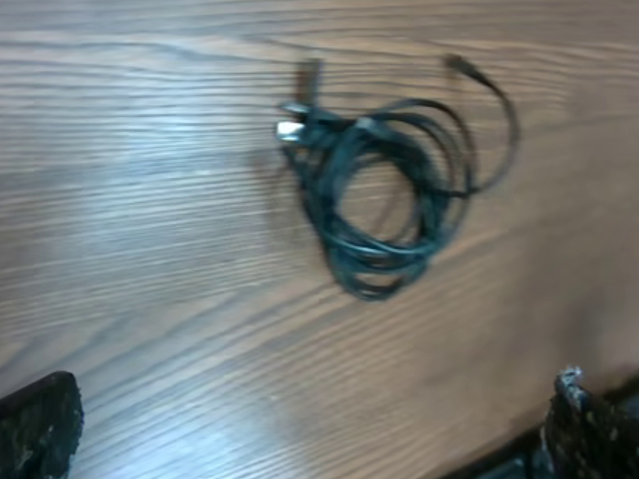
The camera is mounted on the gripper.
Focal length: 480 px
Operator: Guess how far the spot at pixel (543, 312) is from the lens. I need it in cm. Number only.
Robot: 46.7
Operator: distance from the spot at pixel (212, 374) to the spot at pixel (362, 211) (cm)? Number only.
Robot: 15.6
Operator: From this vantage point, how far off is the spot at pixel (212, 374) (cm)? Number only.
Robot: 31.7
